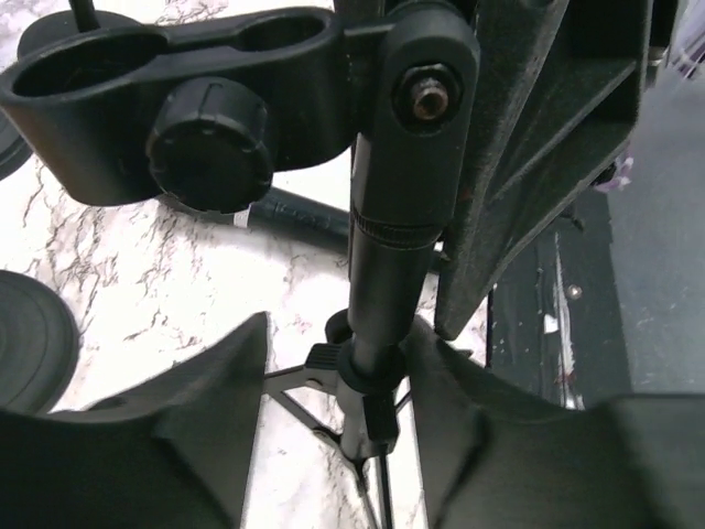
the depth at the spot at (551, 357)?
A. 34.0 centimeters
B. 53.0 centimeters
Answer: A.
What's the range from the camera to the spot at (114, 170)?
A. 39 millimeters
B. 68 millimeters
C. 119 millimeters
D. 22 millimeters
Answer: B.
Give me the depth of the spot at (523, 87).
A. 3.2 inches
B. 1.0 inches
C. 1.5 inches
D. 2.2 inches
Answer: A.
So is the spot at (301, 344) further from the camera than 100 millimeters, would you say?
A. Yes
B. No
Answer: A.
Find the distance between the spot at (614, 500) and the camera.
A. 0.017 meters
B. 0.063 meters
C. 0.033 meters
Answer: C.
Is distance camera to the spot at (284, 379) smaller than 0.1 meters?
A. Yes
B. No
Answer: B.
